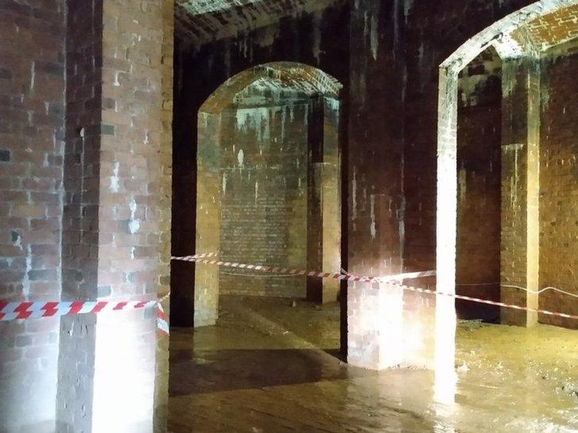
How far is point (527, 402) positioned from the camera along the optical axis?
17.5ft

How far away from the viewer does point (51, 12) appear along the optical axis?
393 centimetres

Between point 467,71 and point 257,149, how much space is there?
16.7 ft

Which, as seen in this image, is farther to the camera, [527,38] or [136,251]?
[527,38]

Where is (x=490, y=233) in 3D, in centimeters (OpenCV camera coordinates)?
(392, 32, 1049)

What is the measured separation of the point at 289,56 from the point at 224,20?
4.24ft

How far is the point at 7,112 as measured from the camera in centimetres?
378

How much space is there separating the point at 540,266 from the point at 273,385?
6.27 metres

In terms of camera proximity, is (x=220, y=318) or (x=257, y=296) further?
(x=257, y=296)

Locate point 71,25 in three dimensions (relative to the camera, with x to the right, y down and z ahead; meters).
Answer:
(-1.59, -1.40, 3.90)

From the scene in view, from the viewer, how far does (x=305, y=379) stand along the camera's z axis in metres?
6.03

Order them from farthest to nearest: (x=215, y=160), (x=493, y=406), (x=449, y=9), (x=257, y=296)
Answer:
1. (x=257, y=296)
2. (x=215, y=160)
3. (x=449, y=9)
4. (x=493, y=406)

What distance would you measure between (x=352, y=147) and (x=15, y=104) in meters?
4.09

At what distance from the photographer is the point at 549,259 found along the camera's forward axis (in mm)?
9671

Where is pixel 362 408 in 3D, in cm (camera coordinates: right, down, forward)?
(69, 181, 503)

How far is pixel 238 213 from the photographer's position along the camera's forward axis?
13276 mm

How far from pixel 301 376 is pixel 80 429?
9.93 feet

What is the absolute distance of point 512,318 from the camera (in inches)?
378

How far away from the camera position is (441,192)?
6.46 metres

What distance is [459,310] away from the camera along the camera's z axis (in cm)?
1077

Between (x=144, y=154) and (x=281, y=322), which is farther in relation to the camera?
(x=281, y=322)

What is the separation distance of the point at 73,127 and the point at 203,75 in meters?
5.45

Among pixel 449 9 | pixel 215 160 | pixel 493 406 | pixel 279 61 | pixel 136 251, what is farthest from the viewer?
pixel 215 160
